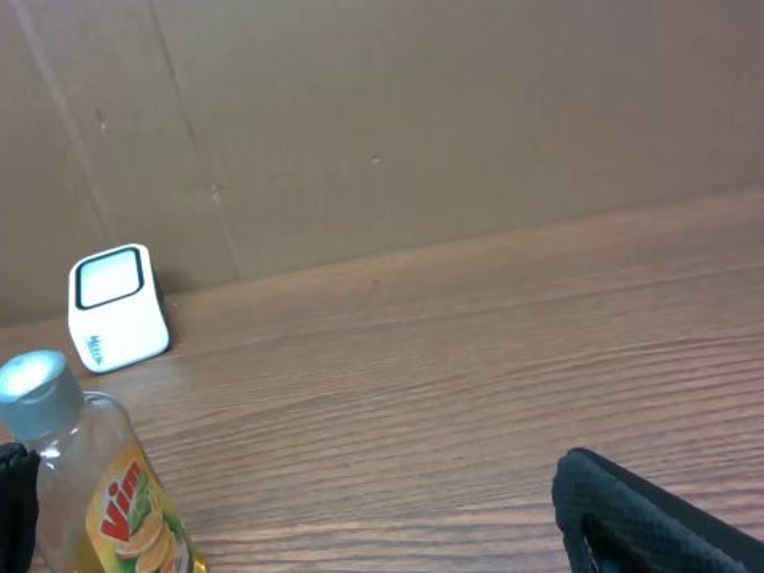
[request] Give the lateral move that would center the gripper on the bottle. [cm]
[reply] left 8.6
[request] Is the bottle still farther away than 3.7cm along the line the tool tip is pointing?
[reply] Yes
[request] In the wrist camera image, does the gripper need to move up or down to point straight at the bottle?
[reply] down
